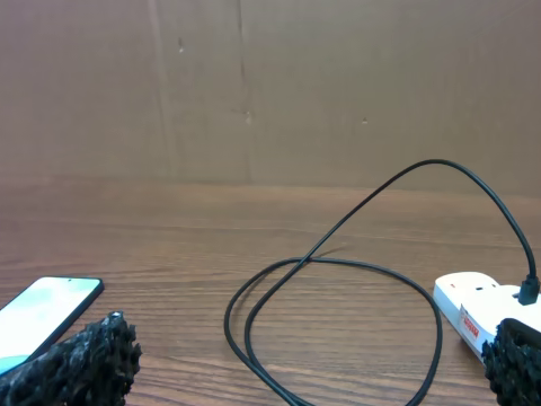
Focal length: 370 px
The side-to-side move that centers the gripper on the phone at pixel (14, 337) is 27 cm to the left.
The estimated depth of the phone at pixel (14, 337) from the camera is 32 cm.
